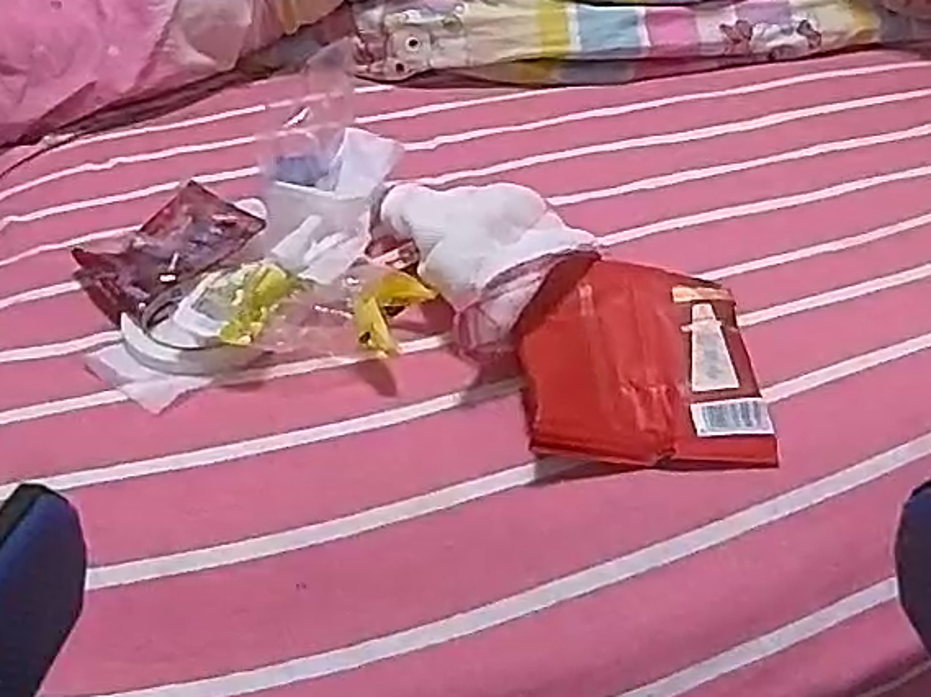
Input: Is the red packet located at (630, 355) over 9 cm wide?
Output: Yep.
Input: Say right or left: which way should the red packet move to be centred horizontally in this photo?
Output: Left.
